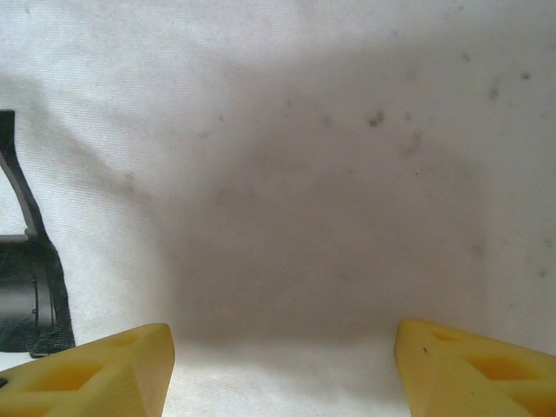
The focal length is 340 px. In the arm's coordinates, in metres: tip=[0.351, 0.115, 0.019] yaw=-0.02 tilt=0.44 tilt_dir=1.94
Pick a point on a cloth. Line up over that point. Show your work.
Cloth: pixel (276, 178)
Where the gripper would land: (288, 328)
Error right in the picture ~ -0.002 m
Error up in the picture ~ 0.044 m
Picture right, in the arm's axes = (cos(yaw), sin(yaw)) = (cos(-0.02), sin(-0.02)) = (1.000, -0.020)
Picture up, in the arm's axes = (-sin(yaw), cos(yaw)) = (0.020, 1.000)
Move = error right * picture right + error up * picture up = -0.002 * (1.000, -0.020) + 0.044 * (0.020, 1.000) = (-0.001, 0.044) m
Goal = tip + move = (0.351, 0.115) + (-0.001, 0.044) = (0.350, 0.159) m
Length of the move = sqrt((-0.001)**2 + 0.044**2) = 0.044 m
Already lined up (within 0.02 m)? 0.044 >= 0.02, so no
